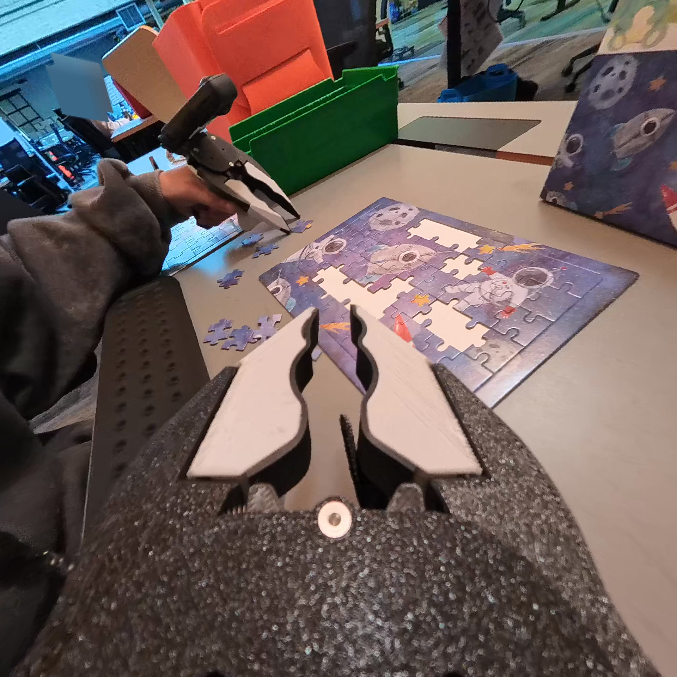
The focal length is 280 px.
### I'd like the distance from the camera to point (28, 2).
400.1 centimetres from the camera.

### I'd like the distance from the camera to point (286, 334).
11.1 centimetres from the camera.

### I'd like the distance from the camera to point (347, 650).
3.8 centimetres from the camera.

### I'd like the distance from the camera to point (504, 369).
19.8 centimetres from the camera.

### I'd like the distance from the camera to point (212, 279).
40.9 centimetres from the camera.

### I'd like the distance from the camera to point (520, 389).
18.6 centimetres from the camera.

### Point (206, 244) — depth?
That's 49.2 centimetres.

